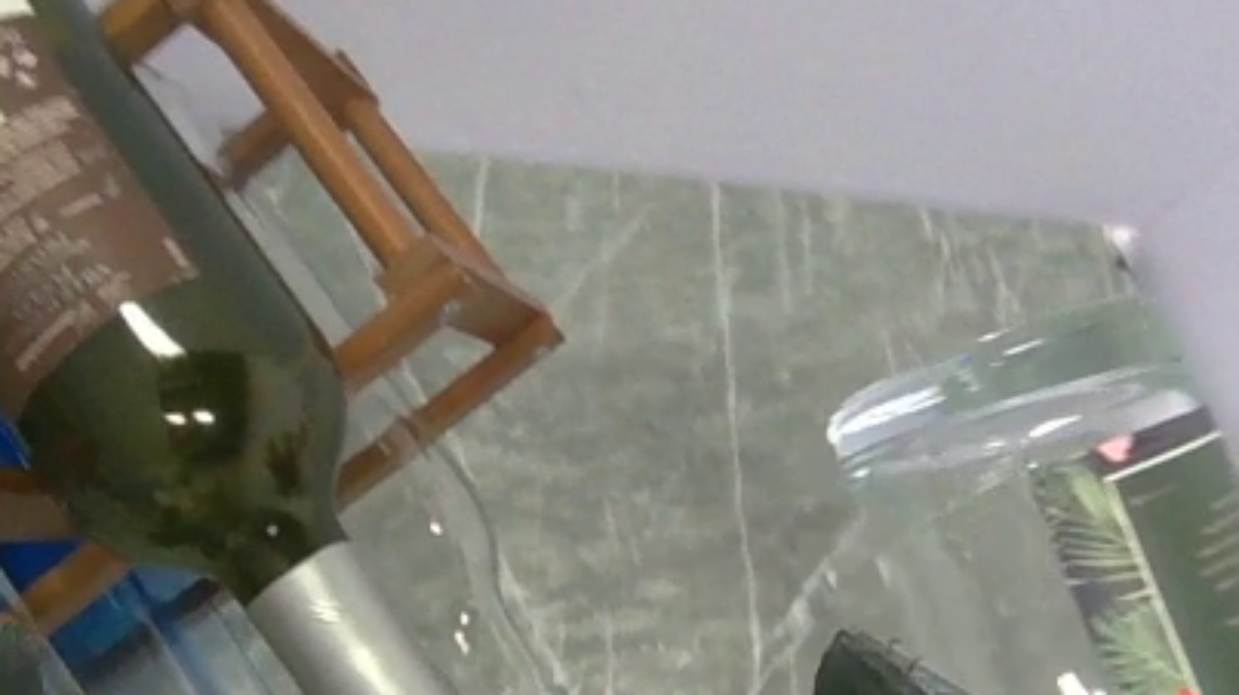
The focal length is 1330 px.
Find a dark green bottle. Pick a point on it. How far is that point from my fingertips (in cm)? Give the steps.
Where the fingertips would meet: pixel (421, 641), depth ≈ 14.9 cm
Dark green bottle: pixel (72, 262), depth ≈ 28.6 cm
Ahead = object depth - fingertip depth = 28.6 - 14.9 = 13.7 cm
Right of the fingertips ≈ -8.1 cm
Down from the fingertips ≈ -6.5 cm
Distance = √(ahead² + right² + down²) = √(13.7² + (-8.1)² + (-6.5)²) = 17.2 cm
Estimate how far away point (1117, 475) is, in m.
0.320
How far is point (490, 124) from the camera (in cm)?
70.5
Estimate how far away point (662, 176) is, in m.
0.765
